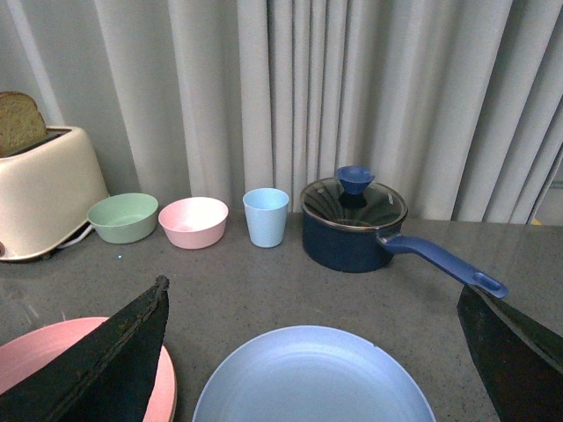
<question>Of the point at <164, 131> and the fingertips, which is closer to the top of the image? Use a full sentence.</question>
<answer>The point at <164, 131> is nearer the top of the image than the fingertips.</answer>
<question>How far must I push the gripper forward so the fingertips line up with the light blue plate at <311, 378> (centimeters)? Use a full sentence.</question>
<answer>For the fingertips to be even with the light blue plate at <311, 378>, the arm must advance 16.3 centimeters.</answer>
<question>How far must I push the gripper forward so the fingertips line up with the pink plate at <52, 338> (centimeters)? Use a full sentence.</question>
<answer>For the fingertips to be even with the pink plate at <52, 338>, the arm must advance 19.3 centimeters.</answer>
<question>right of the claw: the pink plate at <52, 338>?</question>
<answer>No</answer>
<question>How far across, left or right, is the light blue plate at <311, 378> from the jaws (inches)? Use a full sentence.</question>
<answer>The horizontal offset in the image from the tool tip to the light blue plate at <311, 378> is 0.9 inches to the right.</answer>
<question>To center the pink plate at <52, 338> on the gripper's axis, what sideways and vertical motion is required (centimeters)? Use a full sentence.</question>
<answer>It's 26.8 centimeters to the left and 24.8 centimeters down in the gripper's frame.</answer>
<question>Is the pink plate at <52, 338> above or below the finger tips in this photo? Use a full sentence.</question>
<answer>The pink plate at <52, 338> appears below the finger tips in the photo.</answer>
